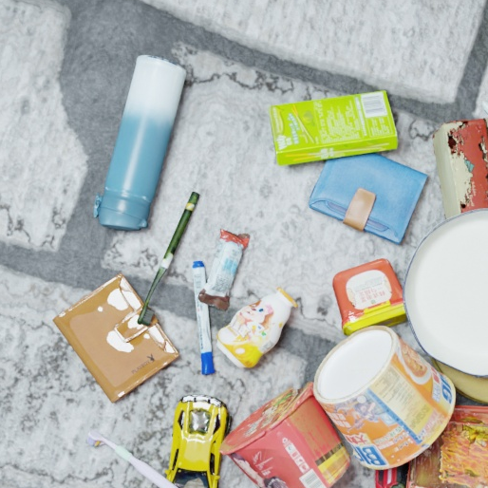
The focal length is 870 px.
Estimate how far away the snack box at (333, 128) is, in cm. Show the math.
Endpoints: (272, 136), (394, 119)
True size ≈ 15.8 cm
Size in the image = √((394 - 272)² + (136 - 119)²) = 123 px
Distance = focal length × true size / size in the image = 870 × 15.8 / 123 = 111.8 cm
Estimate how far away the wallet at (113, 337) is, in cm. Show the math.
Endpoints: (87, 295), (146, 380)
True size ≈ 13.1 cm
Size in the image = √((146 - 87)² + (380 - 295)²) = 103 px
Distance = focal length × true size / size in the image = 870 × 13.1 / 103 = 110.7 cm
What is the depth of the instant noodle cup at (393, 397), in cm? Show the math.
Endpoints: (333, 348), (431, 446)
True size ≈ 16.7 cm
Size in the image = √((431 - 333)² + (446 - 348)²) = 139 px
Distance = focal length × true size / size in the image = 870 × 16.7 / 139 = 104.5 cm
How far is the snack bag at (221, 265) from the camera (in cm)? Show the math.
Endpoints: (235, 233), (212, 306)
True size ≈ 9.8 cm
Size in the image = √((235 - 212)² + (306 - 233)²) = 77 px
Distance = focal length × true size / size in the image = 870 × 9.8 / 77 = 110.7 cm
